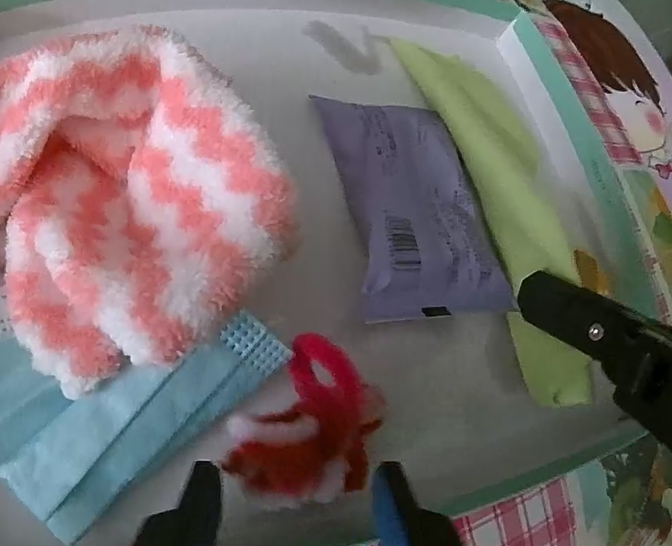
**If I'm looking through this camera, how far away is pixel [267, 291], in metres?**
about 0.157 metres

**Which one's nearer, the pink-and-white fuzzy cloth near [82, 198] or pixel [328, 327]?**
the pink-and-white fuzzy cloth near [82, 198]

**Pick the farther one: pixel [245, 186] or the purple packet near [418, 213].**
the purple packet near [418, 213]

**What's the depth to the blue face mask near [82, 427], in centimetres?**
about 10.5 centimetres

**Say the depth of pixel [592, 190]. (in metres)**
about 0.212 metres

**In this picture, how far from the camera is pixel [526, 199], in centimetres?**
about 17.5 centimetres

